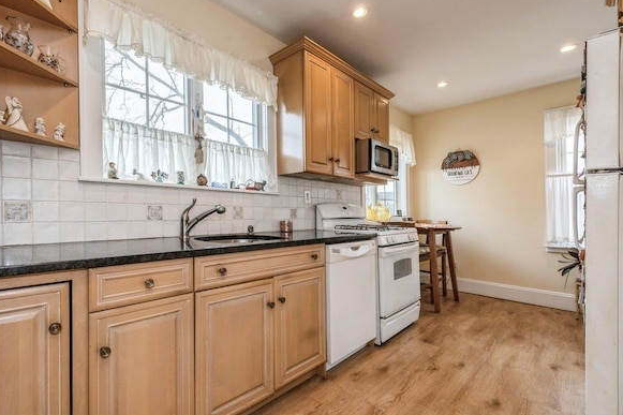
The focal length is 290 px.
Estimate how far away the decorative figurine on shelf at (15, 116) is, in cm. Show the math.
Endpoints: (9, 96), (17, 129)
Physical span ≈ 14.4 cm
Apparent span = √((17 − 9)² + (129 − 96)²) = 34 px
Depth = focal length × physical span / apparent span = 290 × 14.4 / 34 = 122.8 cm
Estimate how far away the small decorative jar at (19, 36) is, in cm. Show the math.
Endpoints: (7, 16), (31, 55)
Physical span ≈ 19.4 cm
Apparent span = √((31 − 7)² + (55 − 16)²) = 46 px
Depth = focal length × physical span / apparent span = 290 × 19.4 / 46 = 122.3 cm
